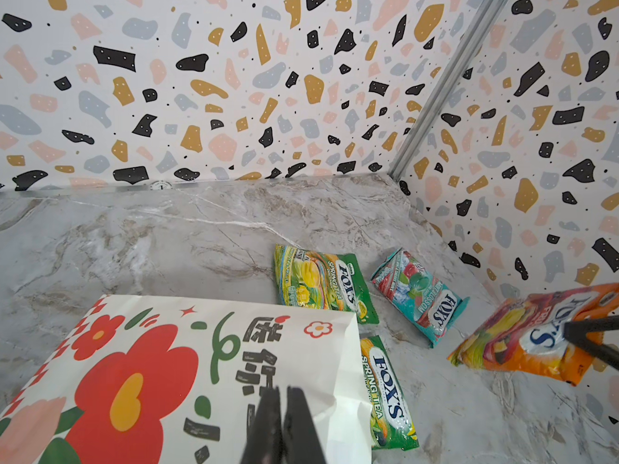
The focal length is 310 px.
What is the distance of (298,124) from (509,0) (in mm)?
465

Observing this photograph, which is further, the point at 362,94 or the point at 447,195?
the point at 447,195

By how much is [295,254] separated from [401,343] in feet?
0.714

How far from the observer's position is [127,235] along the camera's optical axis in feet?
1.551

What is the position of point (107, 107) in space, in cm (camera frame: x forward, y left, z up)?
(46.1, 31.5, 18.1)

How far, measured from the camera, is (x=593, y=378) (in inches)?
23.57

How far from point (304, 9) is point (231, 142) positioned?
0.814ft

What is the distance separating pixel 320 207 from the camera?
67.7 centimetres

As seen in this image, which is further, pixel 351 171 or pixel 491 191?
pixel 351 171

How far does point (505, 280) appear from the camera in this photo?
2.328 ft

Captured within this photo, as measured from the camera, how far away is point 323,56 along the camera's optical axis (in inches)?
22.61

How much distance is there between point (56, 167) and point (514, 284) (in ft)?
2.956

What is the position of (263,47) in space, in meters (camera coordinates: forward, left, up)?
(0.512, 0.078, 0.286)

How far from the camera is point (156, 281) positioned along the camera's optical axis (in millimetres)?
441

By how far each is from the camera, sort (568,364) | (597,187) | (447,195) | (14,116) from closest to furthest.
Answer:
(568,364) < (14,116) < (597,187) < (447,195)

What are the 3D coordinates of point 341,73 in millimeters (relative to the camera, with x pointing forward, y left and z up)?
(617, -60, 290)

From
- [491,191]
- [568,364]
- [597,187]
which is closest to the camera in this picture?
[568,364]

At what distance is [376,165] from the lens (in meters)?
0.867

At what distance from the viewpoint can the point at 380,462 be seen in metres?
0.387

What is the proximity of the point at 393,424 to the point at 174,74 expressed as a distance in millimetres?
564

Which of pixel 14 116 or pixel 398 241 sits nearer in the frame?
pixel 14 116

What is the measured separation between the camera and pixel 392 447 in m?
0.388

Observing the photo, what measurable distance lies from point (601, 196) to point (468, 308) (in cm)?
28.1
